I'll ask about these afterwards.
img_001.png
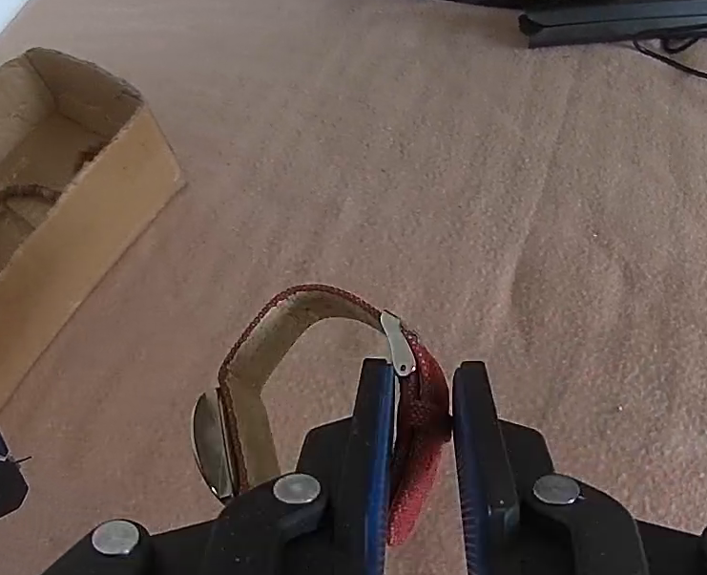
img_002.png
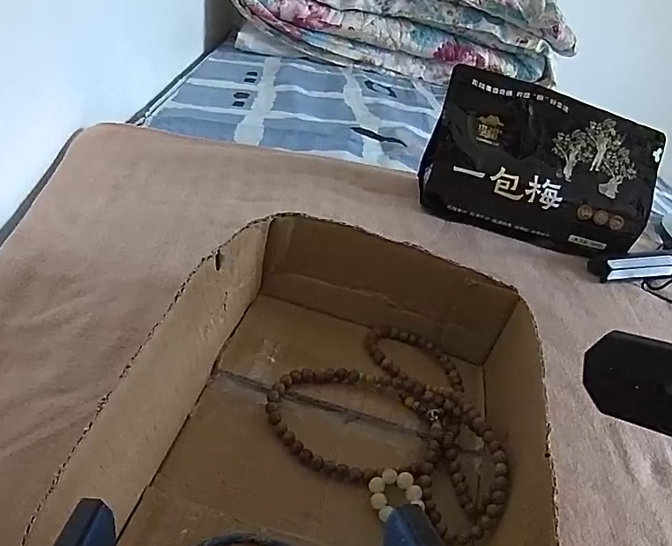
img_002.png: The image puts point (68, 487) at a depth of sixteen centimetres.
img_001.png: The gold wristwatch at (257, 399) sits fourteen centimetres from the camera.
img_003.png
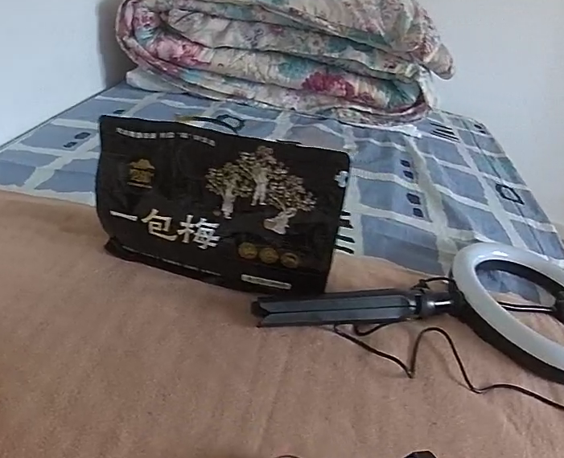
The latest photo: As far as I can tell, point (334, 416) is thirty-six centimetres from the camera.
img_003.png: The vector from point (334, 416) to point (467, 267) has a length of twenty-eight centimetres.
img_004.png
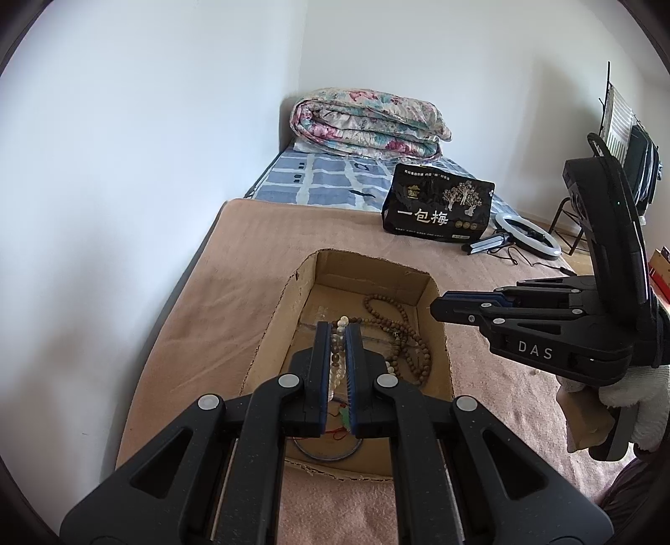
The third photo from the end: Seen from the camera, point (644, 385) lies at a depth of ten centimetres.
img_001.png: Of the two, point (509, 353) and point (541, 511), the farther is point (509, 353).
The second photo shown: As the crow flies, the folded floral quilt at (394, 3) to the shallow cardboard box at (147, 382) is one hundred five centimetres.
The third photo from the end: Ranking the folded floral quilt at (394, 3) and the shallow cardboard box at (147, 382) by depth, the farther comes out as the folded floral quilt.
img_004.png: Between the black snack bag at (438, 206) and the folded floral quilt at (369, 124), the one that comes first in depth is the black snack bag.
